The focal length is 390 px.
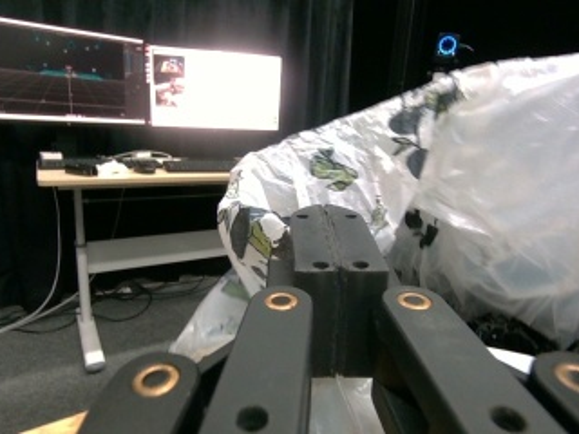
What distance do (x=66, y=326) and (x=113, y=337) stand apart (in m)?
0.23

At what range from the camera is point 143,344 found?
5.227 feet

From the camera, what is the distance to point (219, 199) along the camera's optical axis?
1994 mm

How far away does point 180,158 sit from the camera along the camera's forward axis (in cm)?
193.6

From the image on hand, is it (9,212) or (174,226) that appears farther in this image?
(174,226)

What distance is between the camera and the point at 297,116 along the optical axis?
7.427 feet

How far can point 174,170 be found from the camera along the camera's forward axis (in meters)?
1.47

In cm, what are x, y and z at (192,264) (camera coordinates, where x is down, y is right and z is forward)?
(26.5, -53.6, 216.1)

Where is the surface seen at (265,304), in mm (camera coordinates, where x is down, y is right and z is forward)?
(16, -5, 72)

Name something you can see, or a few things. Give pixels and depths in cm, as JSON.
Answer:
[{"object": "bright monitor", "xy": [212, 87], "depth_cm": 170.6}, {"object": "dark monitor", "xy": [49, 80], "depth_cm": 142.5}]

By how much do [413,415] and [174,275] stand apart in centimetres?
217.6

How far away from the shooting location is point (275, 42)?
210.5 cm

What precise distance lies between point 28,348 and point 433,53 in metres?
1.88

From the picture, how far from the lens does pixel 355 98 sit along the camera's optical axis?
141.6cm

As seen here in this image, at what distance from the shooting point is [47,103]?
1440 mm

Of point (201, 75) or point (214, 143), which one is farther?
point (214, 143)

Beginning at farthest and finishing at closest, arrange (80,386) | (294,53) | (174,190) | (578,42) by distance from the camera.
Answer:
(294,53)
(174,190)
(80,386)
(578,42)

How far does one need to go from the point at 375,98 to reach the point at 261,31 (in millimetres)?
930
